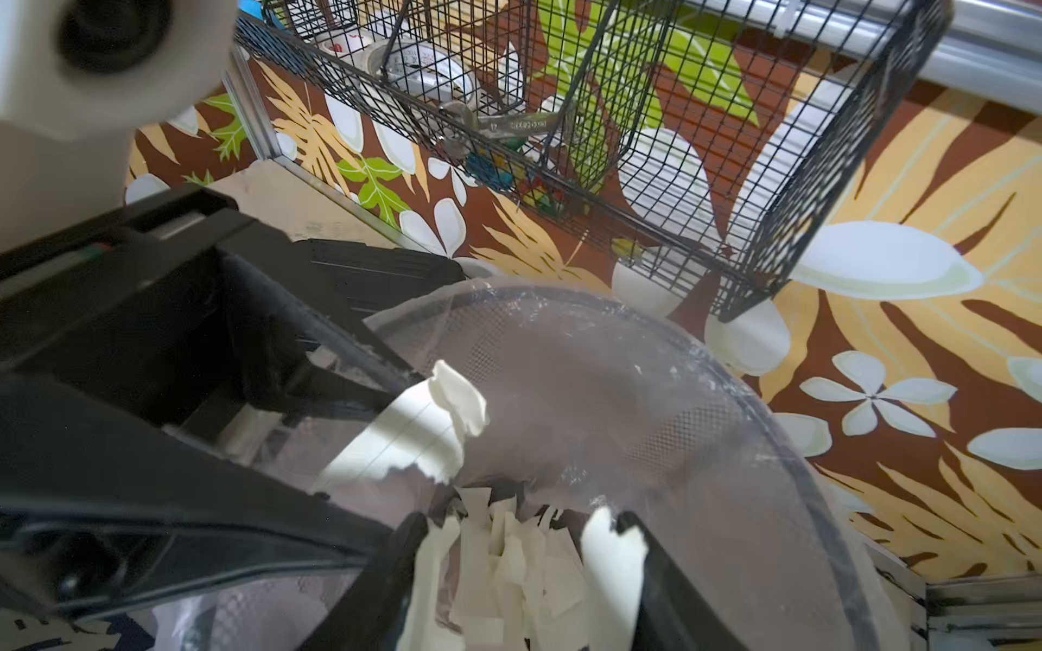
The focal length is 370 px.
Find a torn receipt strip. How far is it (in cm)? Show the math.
Position in the image: (418, 435)
Opposite edges: (374, 418), (434, 479)
Span in pixels = √((434 − 374)² + (479 − 418)²) = 86 px
Real span ≈ 2.7 cm
Depth = focal length × real span / span in pixels = 370 × 2.7 / 86 = 11.6 cm
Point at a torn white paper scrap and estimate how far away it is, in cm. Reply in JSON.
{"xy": [613, 554], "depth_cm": 8.1}
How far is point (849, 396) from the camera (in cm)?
33.9
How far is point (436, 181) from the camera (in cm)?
51.9
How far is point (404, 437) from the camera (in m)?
0.118
